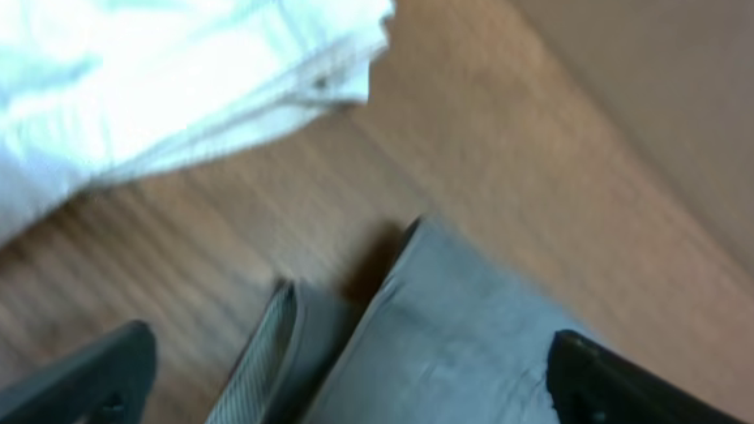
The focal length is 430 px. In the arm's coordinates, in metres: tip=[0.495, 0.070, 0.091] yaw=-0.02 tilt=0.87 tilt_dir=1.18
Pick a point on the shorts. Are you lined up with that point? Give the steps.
Shorts: at (471, 346)
Going straight down, the gripper lands at: (262, 345)
Error right in the image ≈ 0.105 m
Error up in the image ≈ 0.000 m
Image right, in the arm's axes = (cos(yaw), sin(yaw)) = (cos(-0.02), sin(-0.02)) = (1.000, -0.020)
Image up, in the arm's axes = (-sin(yaw), cos(yaw)) = (0.020, 1.000)
Move = error right × image right + error up × image up = 0.105 × (1.000, -0.020) + 0.000 × (0.020, 1.000) = (0.105, -0.002) m
Target = tip + move = (0.495, 0.070) + (0.105, -0.002) = (0.600, 0.068) m
Distance to move = √(0.105² + (-0.002)²) = 0.105 m
Lined up (within 0.02 m)? 0.105 ≥ 0.02, so no
